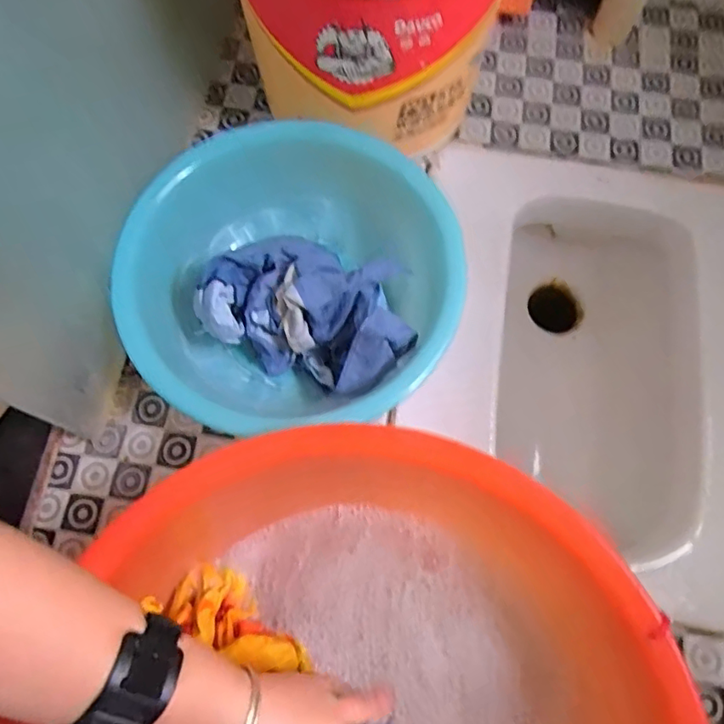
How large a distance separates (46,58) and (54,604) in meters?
0.540

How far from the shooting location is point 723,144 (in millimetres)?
690

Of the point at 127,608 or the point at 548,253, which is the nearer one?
the point at 127,608

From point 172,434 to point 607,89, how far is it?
0.671 meters

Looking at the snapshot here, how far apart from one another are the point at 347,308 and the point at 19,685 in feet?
1.142

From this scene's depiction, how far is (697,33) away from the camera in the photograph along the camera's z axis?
753mm

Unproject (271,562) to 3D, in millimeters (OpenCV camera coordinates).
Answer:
(-80, 178, 501)

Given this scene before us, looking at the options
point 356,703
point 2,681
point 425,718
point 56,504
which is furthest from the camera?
point 56,504

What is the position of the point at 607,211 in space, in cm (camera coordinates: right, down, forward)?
(29.4, -18.1, 68.0)

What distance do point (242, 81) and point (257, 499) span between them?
559mm

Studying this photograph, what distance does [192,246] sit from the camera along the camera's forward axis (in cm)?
58.7

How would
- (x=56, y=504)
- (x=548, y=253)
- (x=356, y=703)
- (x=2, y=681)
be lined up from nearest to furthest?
(x=2, y=681) → (x=356, y=703) → (x=56, y=504) → (x=548, y=253)

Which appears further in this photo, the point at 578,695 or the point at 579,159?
the point at 579,159

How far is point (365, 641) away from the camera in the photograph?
47.8cm

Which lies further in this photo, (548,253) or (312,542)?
(548,253)

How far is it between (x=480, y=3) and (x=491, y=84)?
22.4cm

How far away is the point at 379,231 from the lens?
600mm

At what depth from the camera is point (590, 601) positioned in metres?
0.472

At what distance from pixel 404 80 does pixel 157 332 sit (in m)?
0.341

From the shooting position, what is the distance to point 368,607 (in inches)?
19.19

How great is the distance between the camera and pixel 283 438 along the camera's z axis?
421 mm

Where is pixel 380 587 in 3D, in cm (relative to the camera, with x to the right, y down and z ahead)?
(1.6, 19.6, 49.3)

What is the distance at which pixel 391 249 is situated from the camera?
59.8cm
